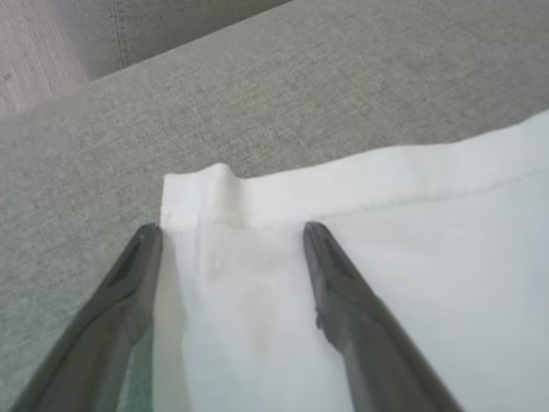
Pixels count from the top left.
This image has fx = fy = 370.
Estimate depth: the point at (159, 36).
26.9 cm

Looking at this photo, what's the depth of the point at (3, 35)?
55.9 cm

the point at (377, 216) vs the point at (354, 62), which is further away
The point at (354, 62)

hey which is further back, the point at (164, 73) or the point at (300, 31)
The point at (300, 31)

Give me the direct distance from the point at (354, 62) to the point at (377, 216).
8.1 cm

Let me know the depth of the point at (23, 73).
53.9 cm

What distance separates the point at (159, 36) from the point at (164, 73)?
12.8 cm

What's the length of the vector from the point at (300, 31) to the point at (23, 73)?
55.7 cm

